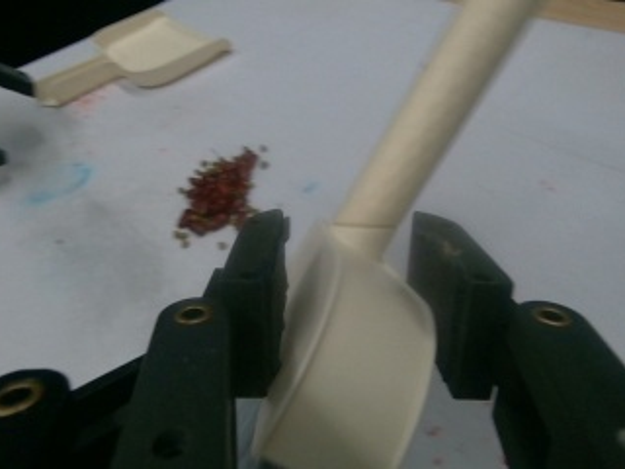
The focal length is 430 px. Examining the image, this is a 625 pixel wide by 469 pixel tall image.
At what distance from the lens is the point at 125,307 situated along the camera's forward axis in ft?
0.778

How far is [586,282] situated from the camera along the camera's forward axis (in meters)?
0.196

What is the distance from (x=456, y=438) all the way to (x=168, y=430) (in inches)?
5.75

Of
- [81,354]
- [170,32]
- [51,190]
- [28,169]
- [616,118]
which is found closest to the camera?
[81,354]

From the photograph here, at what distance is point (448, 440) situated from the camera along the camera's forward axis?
163 mm

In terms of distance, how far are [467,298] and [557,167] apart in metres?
0.214

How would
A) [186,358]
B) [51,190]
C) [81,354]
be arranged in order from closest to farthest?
[186,358]
[81,354]
[51,190]

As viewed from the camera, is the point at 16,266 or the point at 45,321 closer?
the point at 45,321

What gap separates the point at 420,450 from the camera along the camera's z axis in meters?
0.162

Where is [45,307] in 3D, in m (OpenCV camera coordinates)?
(-0.157, 0.043, 0.249)

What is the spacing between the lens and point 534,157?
25.5 centimetres

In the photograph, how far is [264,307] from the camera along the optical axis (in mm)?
76

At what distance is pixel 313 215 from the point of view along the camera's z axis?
0.257 m

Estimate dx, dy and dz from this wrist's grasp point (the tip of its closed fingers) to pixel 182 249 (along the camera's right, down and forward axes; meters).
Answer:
(-0.088, 0.002, 0.147)

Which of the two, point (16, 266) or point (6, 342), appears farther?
point (16, 266)

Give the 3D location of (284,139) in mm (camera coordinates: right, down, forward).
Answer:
(-21, -71, 317)

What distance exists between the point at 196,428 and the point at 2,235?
0.333m

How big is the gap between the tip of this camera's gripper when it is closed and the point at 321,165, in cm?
18.4

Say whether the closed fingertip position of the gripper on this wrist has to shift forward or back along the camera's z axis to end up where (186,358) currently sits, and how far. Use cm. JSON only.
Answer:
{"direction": "back", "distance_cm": 5.2}

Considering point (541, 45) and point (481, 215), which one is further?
point (541, 45)

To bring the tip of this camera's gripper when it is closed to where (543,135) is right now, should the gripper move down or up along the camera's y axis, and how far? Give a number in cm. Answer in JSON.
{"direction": "up", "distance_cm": 6.9}

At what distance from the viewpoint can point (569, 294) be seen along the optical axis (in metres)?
0.193

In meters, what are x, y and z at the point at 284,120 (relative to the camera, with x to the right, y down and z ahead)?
(-0.022, -0.090, 0.334)

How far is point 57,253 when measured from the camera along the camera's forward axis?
0.919 feet

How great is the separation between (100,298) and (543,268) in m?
0.239

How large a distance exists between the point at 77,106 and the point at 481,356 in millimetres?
462

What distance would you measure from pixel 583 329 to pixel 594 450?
0.081ft
